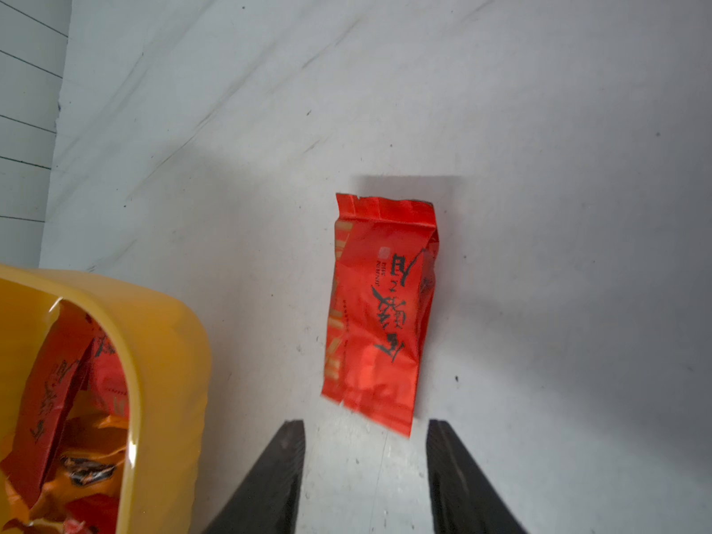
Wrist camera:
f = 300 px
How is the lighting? Dim and soft, with faint shadows
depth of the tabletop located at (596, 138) approx. 0.111 metres
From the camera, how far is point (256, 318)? approx. 0.209 metres
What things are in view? A red packet on a pale marbled surface, a yellow container holding more wrapped packets, and two dark gripper jaws.
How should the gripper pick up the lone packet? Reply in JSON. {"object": "red packet", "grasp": "close the jaws across its narrower width", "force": "gentle", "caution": "avoid crushing or tearing the wrapper"}
